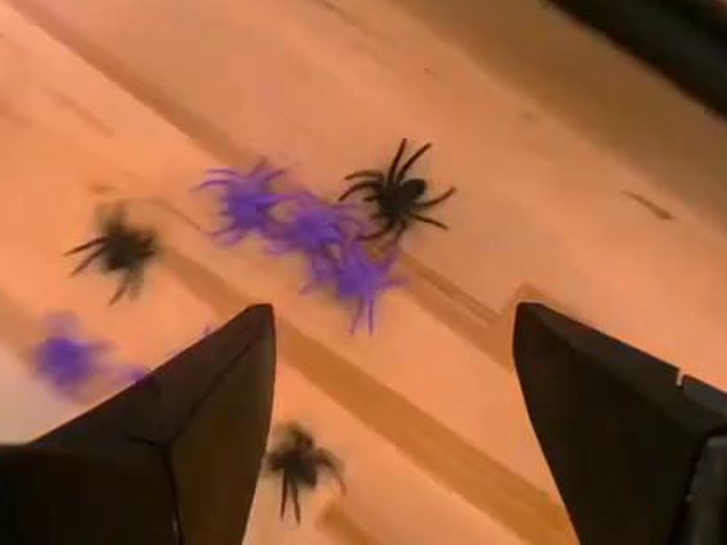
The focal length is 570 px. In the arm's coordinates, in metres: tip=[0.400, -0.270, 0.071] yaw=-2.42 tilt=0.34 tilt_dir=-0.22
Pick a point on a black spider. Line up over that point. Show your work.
Black spider: at (396, 195)
Going straight down, the gripper lands at: (431, 270)
Error right in the image ≈ -0.011 m
Error up in the image ≈ 0.023 m
Image right, in the arm's axes = (cos(yaw), sin(yaw)) = (cos(-2.42), sin(-2.42)) = (-0.751, -0.661)
Image up, in the arm's axes = (-sin(yaw), cos(yaw)) = (0.661, -0.751)
Move = error right · image right + error up · image up = -0.011 · (-0.751, -0.661) + 0.023 · (0.661, -0.751) = (0.023, -0.010) m
Target = tip + move = (0.400, -0.270) + (0.023, -0.010) = (0.423, -0.280) m
Length of the move = √(0.023² + (-0.010)²) = 0.025 m
Already lined up (within 0.02 m)? 0.025 ≥ 0.02, so no
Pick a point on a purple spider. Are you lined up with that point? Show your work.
Purple spider: at (247, 200)
Going straight down, the gripper lands at: (431, 270)
Error right in the image ≈ -0.059 m
Error up in the image ≈ 0.022 m
Image right, in the arm's axes = (cos(yaw), sin(yaw)) = (cos(-2.42), sin(-2.42)) = (-0.751, -0.661)
Image up, in the arm's axes = (-sin(yaw), cos(yaw)) = (0.661, -0.751)
Move = error right · image right + error up · image up = -0.059 · (-0.751, -0.661) + 0.022 · (0.661, -0.751) = (0.059, 0.022) m
Target = tip + move = (0.400, -0.270) + (0.059, 0.022) = (0.459, -0.248) m
Length of the move = √(0.059² + 0.022²) = 0.063 m
Lined up (within 0.02 m)? 0.063 ≥ 0.02, so no
